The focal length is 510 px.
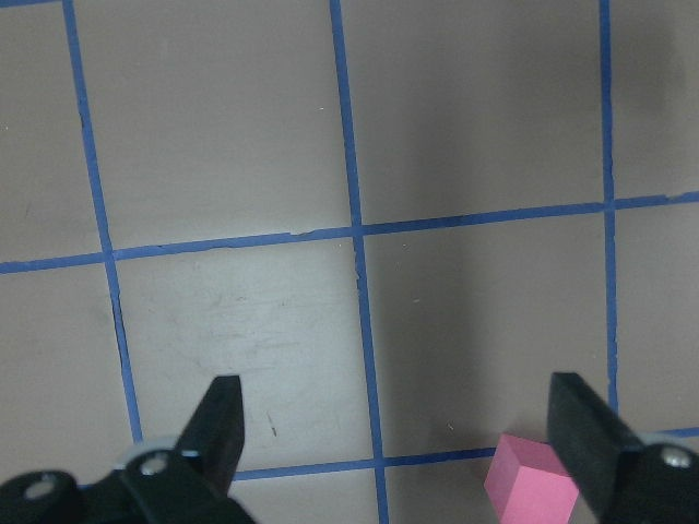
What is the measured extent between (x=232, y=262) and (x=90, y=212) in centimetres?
14.1

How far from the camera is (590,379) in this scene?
509 millimetres

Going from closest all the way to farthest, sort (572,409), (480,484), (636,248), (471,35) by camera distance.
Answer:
1. (572,409)
2. (471,35)
3. (636,248)
4. (480,484)

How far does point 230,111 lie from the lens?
18.46 inches

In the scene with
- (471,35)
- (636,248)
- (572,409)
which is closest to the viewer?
(572,409)

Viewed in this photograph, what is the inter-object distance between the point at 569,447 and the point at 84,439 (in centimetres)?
52.3

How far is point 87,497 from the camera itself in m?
0.098

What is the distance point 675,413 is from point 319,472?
0.366m

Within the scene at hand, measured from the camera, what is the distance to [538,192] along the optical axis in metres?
0.482

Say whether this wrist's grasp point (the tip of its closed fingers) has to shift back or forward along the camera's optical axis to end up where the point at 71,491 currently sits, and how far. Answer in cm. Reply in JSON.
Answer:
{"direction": "back", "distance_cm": 6.5}

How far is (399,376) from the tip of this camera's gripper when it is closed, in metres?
0.357

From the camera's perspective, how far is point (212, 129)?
1.546 feet

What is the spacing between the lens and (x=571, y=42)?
46.3 centimetres

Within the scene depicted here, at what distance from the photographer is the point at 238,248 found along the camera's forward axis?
0.488m

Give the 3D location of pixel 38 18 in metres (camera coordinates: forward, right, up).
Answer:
(0.455, -0.287, 0.218)

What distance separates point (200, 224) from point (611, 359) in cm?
42.3

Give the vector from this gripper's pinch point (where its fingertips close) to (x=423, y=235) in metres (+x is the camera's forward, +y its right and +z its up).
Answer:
(0.328, 0.050, 0.063)

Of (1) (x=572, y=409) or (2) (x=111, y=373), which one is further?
(2) (x=111, y=373)

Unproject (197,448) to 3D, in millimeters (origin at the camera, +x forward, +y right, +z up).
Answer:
(109, -34, -40)

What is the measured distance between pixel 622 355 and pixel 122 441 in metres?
0.507

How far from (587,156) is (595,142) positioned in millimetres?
15

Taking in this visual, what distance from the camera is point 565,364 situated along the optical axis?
0.507m

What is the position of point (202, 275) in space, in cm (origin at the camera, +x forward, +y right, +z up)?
(49.1, -15.0, -1.4)

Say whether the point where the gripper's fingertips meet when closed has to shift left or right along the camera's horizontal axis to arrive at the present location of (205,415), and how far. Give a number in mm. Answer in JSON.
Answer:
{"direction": "left", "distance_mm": 47}

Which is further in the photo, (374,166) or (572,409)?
(374,166)

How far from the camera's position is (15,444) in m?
0.514

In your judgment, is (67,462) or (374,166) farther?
(67,462)
